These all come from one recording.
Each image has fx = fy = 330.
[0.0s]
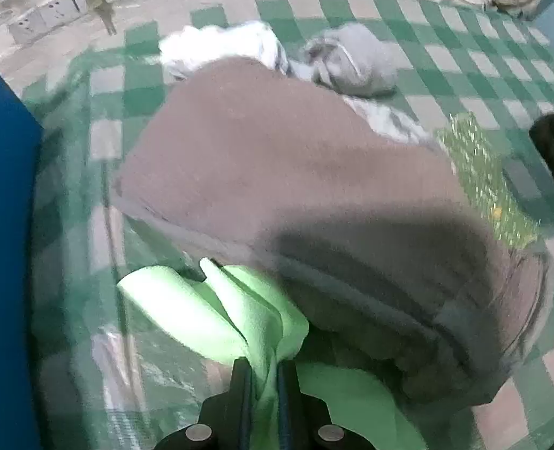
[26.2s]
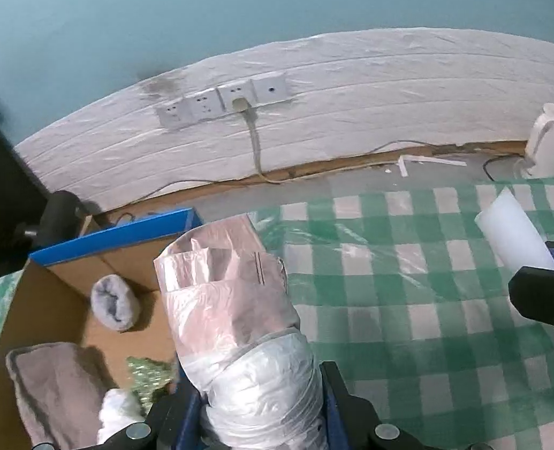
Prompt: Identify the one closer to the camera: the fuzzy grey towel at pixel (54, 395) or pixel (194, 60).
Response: the fuzzy grey towel at pixel (54, 395)

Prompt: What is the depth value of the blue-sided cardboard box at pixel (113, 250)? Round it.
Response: 30 cm

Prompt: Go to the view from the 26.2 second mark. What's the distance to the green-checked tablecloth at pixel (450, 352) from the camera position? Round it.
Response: 25 cm

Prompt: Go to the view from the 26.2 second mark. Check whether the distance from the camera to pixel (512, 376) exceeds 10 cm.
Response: yes

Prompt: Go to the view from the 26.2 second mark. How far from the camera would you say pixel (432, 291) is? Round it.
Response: 30 cm

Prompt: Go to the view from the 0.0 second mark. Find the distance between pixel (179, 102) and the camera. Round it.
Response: 16 cm

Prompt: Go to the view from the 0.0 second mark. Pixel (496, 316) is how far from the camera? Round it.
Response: 9 cm

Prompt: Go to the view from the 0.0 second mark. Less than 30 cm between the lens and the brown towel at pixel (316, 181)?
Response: yes

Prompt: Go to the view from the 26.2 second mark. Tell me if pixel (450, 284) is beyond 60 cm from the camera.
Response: no

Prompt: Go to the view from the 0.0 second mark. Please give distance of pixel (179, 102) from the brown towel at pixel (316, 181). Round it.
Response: 9 cm

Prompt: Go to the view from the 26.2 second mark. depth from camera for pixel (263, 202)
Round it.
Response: 95 cm

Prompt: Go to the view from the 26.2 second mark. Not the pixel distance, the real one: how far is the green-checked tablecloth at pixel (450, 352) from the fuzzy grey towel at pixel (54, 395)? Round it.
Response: 38 cm

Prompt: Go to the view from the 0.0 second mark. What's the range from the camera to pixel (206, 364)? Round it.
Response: 13 cm

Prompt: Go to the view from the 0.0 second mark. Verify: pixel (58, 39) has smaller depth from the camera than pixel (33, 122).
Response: no

